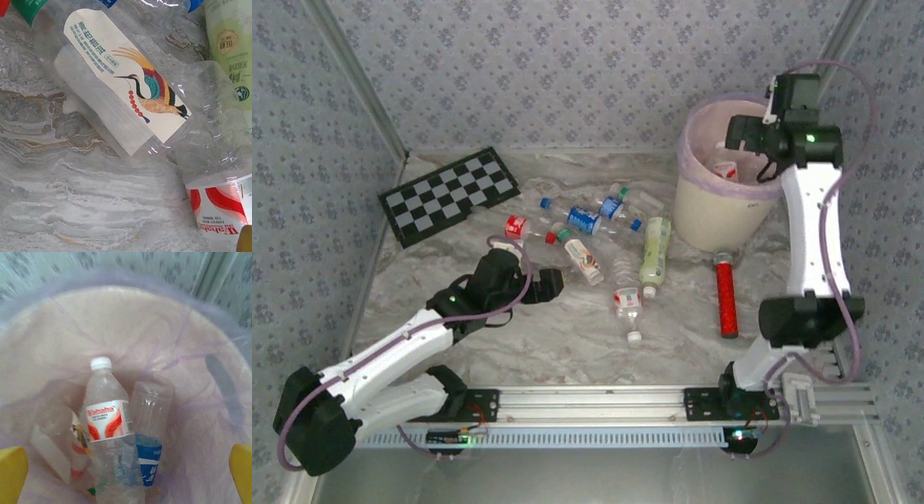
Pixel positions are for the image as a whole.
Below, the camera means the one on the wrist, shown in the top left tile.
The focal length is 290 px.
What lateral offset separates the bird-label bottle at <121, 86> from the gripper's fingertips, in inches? Right 0.8 inches.
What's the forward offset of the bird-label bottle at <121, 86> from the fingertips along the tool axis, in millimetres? 135 millimetres.
